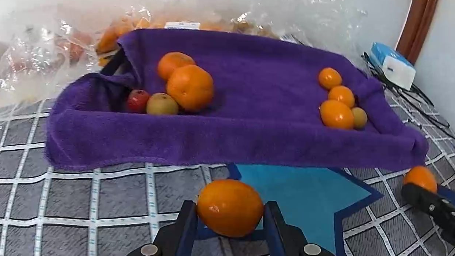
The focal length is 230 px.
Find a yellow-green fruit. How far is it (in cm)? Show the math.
Position in the image: (160, 104)
Endpoints: (146, 103), (177, 103)
Span in pixels = 177 - 146 = 31 px
Actual span ≈ 2.5 cm
Depth = focal length * actual span / span in pixels = 230 * 2.5 / 31 = 18.5 cm
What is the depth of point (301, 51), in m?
0.310
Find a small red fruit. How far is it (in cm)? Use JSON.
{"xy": [138, 97], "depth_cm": 18.1}
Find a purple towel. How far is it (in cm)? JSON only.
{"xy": [254, 74], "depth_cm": 27.3}
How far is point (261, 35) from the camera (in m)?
0.319
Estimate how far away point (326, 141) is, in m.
0.166
